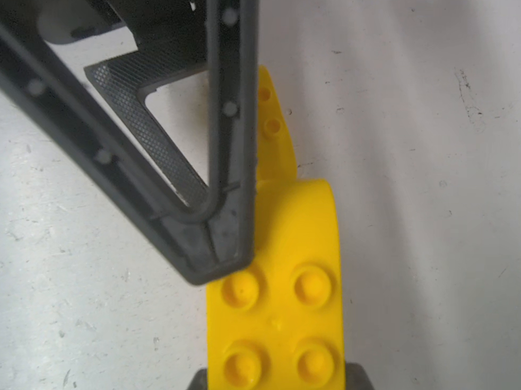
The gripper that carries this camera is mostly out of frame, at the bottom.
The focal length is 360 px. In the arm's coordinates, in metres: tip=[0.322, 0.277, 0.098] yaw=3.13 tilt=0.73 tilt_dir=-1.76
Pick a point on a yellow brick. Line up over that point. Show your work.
Yellow brick: pixel (275, 344)
Spot straight below the gripper: (265, 382)
Error right in the picture ≈ -0.001 m
Error up in the picture ≈ 0.012 m
Picture right, in the arm's axes = (cos(yaw), sin(yaw)) = (cos(3.13), sin(3.13)) = (-1.000, 0.012)
Picture up, in the arm's axes = (-sin(yaw), cos(yaw)) = (-0.012, -1.000)
Move = error right × picture right + error up × picture up = -0.001 × (-1.000, 0.012) + 0.012 × (-0.012, -1.000) = (0.001, -0.012) m
New position = tip + move = (0.322, 0.277) + (0.001, -0.012) = (0.323, 0.265) m
Distance to move = √(0.001² + (-0.012)²) = 0.012 m
Lined up already (within 0.02 m)? 0.012 < 0.02, so yes
